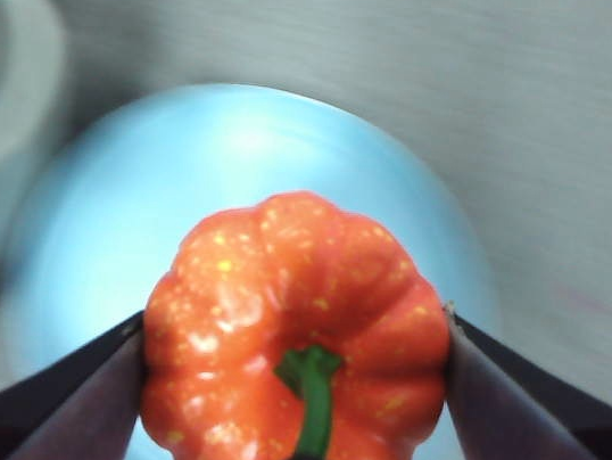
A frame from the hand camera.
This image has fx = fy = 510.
(1) Where along the depth axis is the blue plate at (240, 169), counting from the camera, in cm?
Solution: It's about 25.9 centimeters away.
(2) is the surface at (470, 76) behind the surface at (287, 426) depth-wise
Solution: Yes.
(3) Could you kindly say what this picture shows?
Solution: The picture shows a gripper with a speckled orange-red toy-like pumpkin in front of a light blue round dish-like object on a grey surface.
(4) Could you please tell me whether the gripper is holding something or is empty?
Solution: The gripper appears to be holding something between its two dark fingers.
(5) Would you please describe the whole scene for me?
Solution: A shiny orange-red pumpkin with yellow speckles and a green stem is in the foreground, between two dark gripper fingers. Behind it are a blurry light blue round object, which looks like a plate or shallow dish, and a grey surface. Part of a pale, curved object is also visible at the upper left edge.
(6) I need to know: is the surface at (273, 163) nearer the camera than the surface at (573, 435) is?
Solution: No.
(7) Please report the distance between the lens and the pumpkin at (297, 341). [cm]
Solution: Its depth is about 11.0 centimeters.
